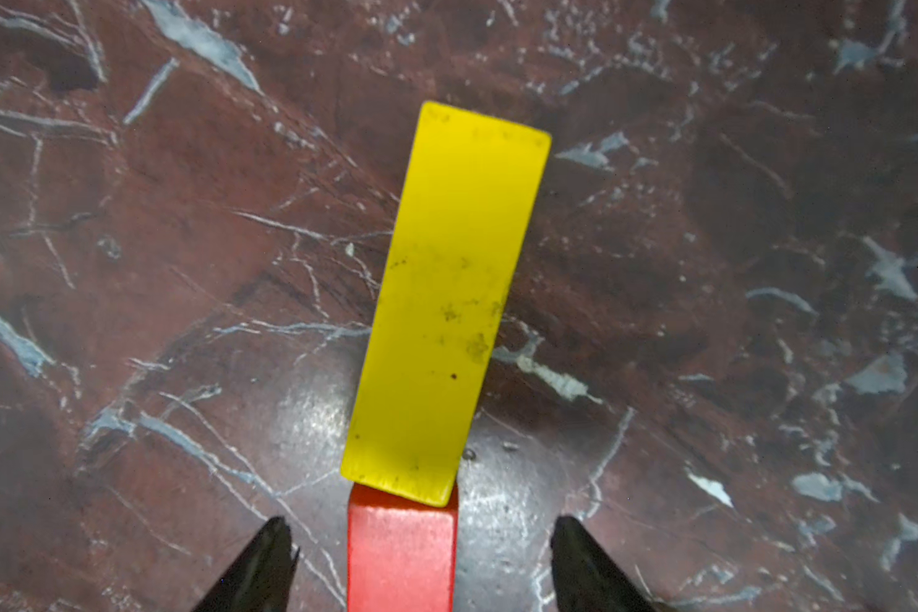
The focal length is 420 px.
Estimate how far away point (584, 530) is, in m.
0.087
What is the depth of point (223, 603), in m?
0.069
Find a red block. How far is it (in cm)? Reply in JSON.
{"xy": [399, 583], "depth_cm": 11.3}
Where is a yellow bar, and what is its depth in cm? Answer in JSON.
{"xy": [446, 302], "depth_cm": 10.0}
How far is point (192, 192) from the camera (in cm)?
11.6
